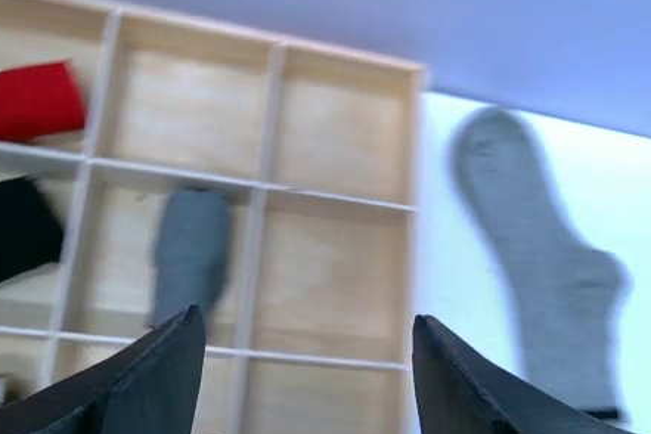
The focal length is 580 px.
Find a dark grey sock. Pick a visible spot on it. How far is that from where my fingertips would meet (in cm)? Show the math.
Where the fingertips would meet: at (307, 324), depth ≈ 14.9 cm
Dark grey sock: at (566, 282), depth ≈ 45.9 cm
Ahead = object depth - fingertip depth = 45.9 - 14.9 = 31.0 cm
Right of the fingertips ≈ 19.4 cm
Down from the fingertips ≈ 0.3 cm
Total distance = √(ahead² + right² + down²) = √(31.0² + 19.4² + 0.3²) = 36.6 cm
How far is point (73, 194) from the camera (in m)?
0.389
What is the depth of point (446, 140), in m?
0.471
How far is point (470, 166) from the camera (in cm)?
46.1
